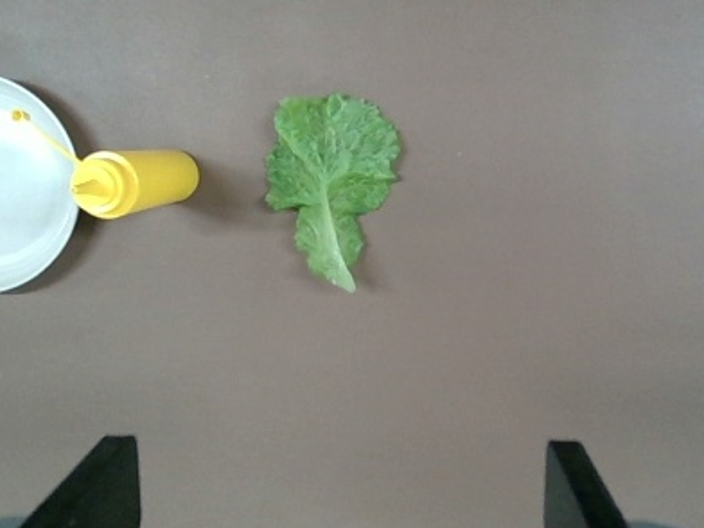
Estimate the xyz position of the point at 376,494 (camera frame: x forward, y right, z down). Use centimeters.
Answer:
(66.0, 2.4, 21.2)

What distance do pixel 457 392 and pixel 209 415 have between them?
0.230 meters

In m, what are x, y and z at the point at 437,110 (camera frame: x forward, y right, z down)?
(0.596, 0.075, -0.134)

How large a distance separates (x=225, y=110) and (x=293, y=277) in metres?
0.161

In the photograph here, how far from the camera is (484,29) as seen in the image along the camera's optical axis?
0.579 metres

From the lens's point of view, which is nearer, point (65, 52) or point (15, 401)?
point (65, 52)

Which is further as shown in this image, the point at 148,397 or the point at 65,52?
the point at 148,397

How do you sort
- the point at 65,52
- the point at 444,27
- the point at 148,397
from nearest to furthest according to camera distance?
the point at 444,27 < the point at 65,52 < the point at 148,397

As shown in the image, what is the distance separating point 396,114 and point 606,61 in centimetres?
18.6

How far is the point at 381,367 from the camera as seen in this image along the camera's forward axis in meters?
0.640

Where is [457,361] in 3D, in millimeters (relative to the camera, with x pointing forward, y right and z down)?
(631, 95, 87)

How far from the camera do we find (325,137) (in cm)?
59.6

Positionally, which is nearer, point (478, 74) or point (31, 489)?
point (478, 74)

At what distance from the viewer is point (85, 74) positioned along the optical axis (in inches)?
24.64

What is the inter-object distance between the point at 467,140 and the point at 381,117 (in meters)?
0.078

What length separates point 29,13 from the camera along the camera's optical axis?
0.622 m

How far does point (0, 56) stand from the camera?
0.632 metres

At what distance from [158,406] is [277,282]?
16.4 cm

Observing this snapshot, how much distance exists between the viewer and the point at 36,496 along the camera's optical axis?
0.701 meters

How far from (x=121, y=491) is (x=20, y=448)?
2.031ft

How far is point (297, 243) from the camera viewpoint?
24.13 inches

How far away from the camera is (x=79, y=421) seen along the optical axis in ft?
2.240

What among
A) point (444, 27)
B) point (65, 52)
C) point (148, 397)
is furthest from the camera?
point (148, 397)
